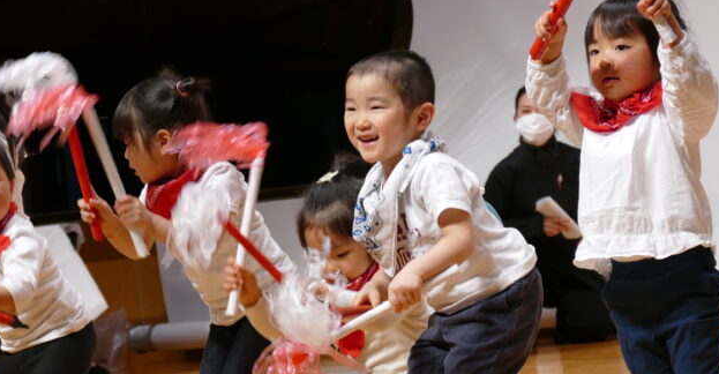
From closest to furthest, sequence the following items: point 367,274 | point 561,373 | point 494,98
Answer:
point 367,274
point 561,373
point 494,98

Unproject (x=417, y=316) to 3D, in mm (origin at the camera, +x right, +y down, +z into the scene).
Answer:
(119, 269, 4684)

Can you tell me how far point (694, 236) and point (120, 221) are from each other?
48.9 inches

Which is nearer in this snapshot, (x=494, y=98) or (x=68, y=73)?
(x=68, y=73)

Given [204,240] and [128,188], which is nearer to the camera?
[204,240]

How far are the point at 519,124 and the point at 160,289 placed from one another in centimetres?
232

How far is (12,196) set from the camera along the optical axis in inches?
202

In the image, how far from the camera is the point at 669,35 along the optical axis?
3.80 meters

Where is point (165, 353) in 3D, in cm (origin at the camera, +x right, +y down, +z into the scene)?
(-89, 77, 1041)

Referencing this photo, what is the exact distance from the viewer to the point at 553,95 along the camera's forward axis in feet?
14.4

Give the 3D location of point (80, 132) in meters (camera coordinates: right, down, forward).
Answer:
(-1.07, -0.21, 8.64)

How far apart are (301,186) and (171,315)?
1603 millimetres

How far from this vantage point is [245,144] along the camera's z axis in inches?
152

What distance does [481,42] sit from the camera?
975 centimetres

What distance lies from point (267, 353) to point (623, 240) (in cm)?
68

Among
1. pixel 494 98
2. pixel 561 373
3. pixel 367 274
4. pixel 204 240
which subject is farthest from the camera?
pixel 494 98

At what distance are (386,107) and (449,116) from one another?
5615mm

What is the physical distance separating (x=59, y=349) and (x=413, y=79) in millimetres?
1218

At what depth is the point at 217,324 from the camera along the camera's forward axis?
521 cm

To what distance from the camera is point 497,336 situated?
4.09 meters

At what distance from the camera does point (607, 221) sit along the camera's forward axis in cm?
411

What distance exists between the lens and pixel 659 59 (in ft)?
13.0

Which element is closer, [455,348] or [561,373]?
[455,348]
